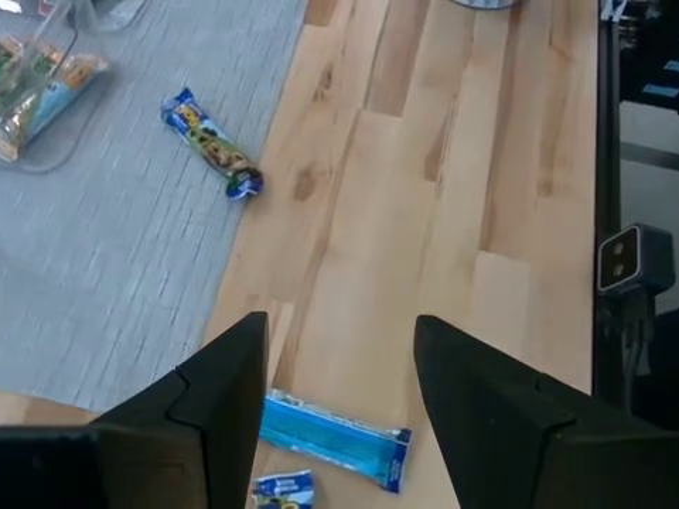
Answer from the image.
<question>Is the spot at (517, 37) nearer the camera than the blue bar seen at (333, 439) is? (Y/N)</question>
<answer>N.</answer>
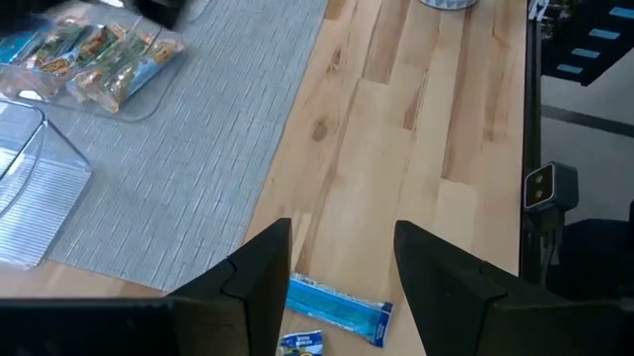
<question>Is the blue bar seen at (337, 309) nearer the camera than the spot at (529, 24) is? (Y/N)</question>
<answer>Y.</answer>
